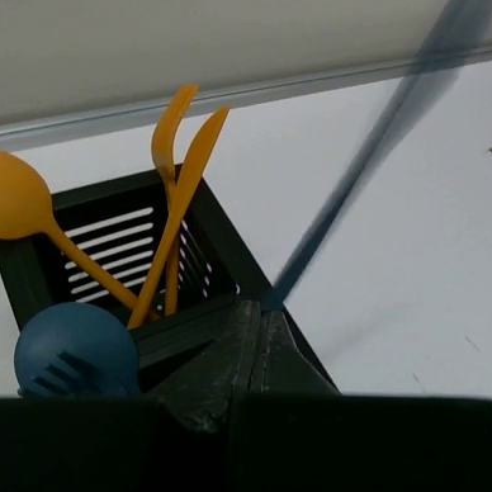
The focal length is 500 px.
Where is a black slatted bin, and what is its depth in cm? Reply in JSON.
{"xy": [113, 217], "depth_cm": 25.7}
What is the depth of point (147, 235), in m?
0.283
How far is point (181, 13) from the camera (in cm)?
46.7
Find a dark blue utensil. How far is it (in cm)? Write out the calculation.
Location: (76, 350)
Edges: (15, 349), (136, 349)
Apparent span = 136 - 15 = 121 px
Real span ≈ 4.2 cm
Depth = focal length · real span / apparent span = 500 · 4.2 / 121 = 17.4 cm
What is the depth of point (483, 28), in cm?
68.2
